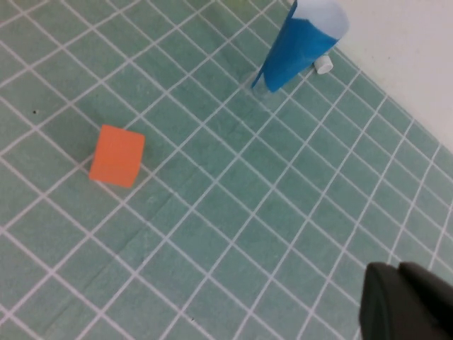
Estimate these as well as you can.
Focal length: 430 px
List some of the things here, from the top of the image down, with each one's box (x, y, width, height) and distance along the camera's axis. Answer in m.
1. blue bottle: [251, 0, 98, 92], 0.381 m
2. white bottle cap: [314, 55, 19, 19], 0.538 m
3. orange block: [89, 125, 56, 63], 0.349 m

